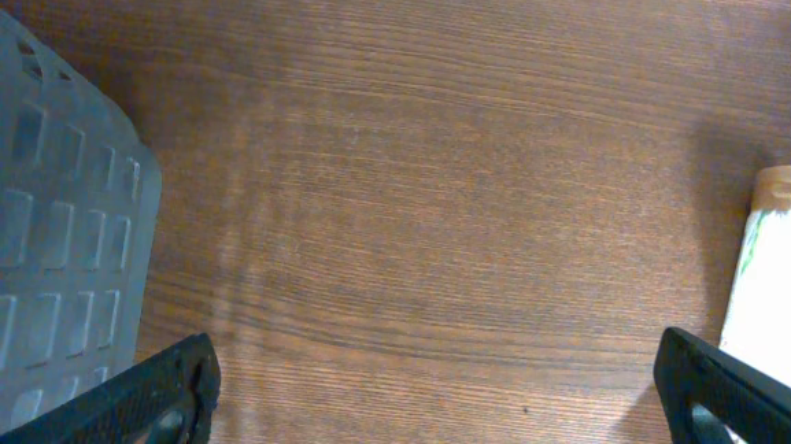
Q: tcp to the grey basket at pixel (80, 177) along the approach axis, how far
A: Approximately 11.2 centimetres.
Q: State the lateral offset of the grey basket with respect to the gripper tips.
A: My estimate is 16.3 centimetres to the left.
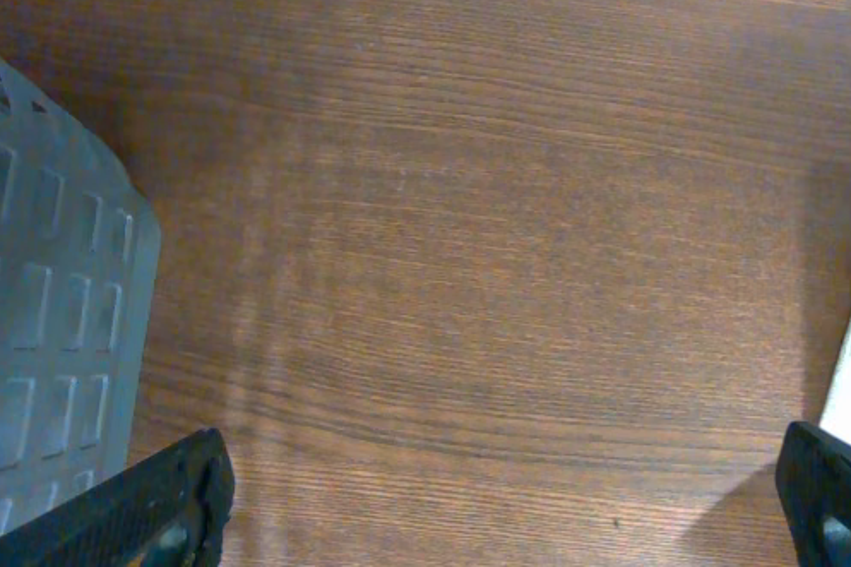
Q: tcp to the grey basket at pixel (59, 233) along the approach axis, how far
A: Approximately 11.2 centimetres.
Q: State the lateral offset of the grey basket with respect to the gripper tips.
A: My estimate is 16.3 centimetres to the left.
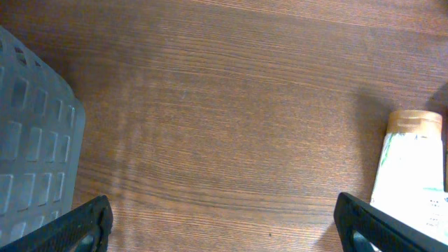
Q: tcp to the grey basket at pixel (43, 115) along the approach axis, how far
A: Approximately 11.2 centimetres.
Q: State the lateral offset of the grey basket with respect to the gripper tips.
A: My estimate is 16.1 centimetres to the left.
